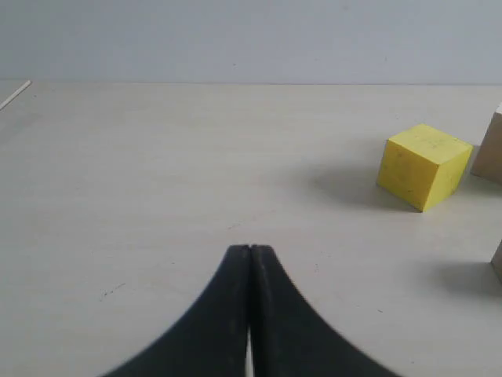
Query: A gripper heading camera-right to come level with the yellow cube @ (424, 161) halts here. Which error is this, overshot or stopped short?
Result: stopped short
Query: In normalised coordinates running from -1 at the left edge to +1 at the right edge, is the yellow cube @ (424, 161)'s horizontal coordinate positive or negative?
Result: positive
Query: To centre the smallest bare wood cube @ (487, 166) in the next shot, should the wrist yaw right or left?
Result: right
